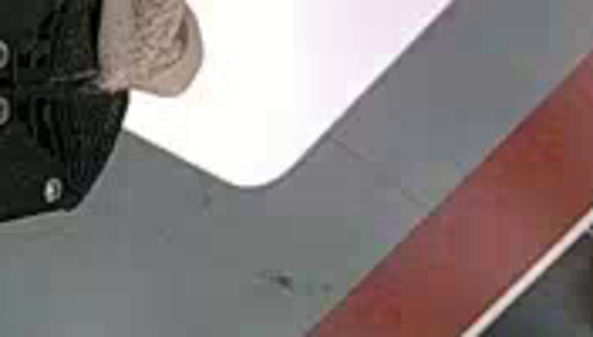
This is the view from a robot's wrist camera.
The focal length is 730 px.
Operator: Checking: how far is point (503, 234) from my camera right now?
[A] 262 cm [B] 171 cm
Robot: [A] 262 cm
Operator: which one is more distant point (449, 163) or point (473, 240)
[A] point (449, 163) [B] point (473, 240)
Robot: [B] point (473, 240)
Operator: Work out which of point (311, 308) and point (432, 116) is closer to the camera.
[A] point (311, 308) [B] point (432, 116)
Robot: [B] point (432, 116)
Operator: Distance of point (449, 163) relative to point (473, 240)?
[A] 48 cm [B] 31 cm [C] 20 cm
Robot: [A] 48 cm
